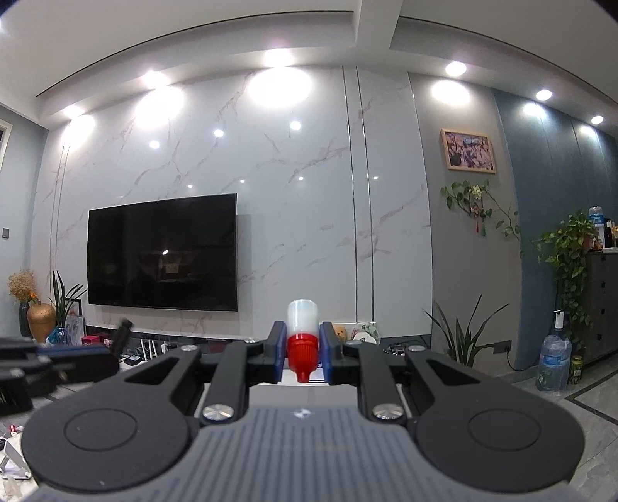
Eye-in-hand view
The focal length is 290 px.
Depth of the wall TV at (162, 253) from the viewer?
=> 1.69 m
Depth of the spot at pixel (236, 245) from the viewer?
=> 1.67 m
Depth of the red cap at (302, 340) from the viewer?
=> 0.13 m
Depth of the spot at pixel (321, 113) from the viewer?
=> 1.79 m
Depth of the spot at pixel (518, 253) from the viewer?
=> 1.69 m
